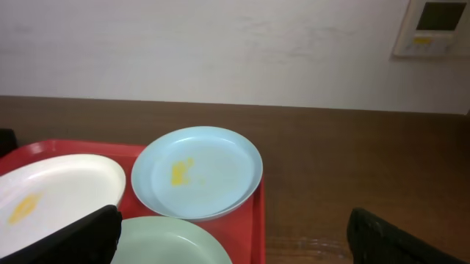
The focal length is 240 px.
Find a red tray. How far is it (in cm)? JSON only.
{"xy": [237, 229], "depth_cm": 28.6}
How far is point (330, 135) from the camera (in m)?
0.494
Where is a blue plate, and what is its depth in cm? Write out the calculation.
Position in the image: (198, 168)
Edges: (132, 173), (261, 173)
Apparent span = 261 - 132 = 129 px
True span ≈ 18.4 cm
Depth = focal length * true span / apparent span = 240 * 18.4 / 129 = 34.2 cm
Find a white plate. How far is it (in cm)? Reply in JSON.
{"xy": [57, 189], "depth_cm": 33.1}
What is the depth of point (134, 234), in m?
0.262
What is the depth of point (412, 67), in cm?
55.1
